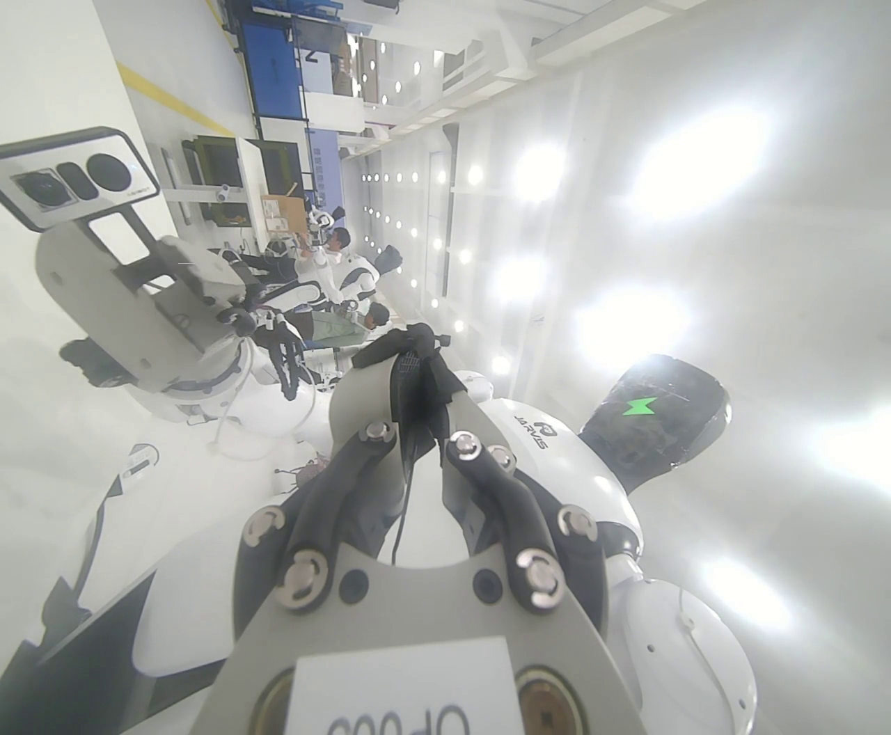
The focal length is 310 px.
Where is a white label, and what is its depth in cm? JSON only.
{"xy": [456, 688], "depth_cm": 4.8}
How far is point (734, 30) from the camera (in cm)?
170.5
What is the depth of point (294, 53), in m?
4.077
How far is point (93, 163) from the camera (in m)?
0.160
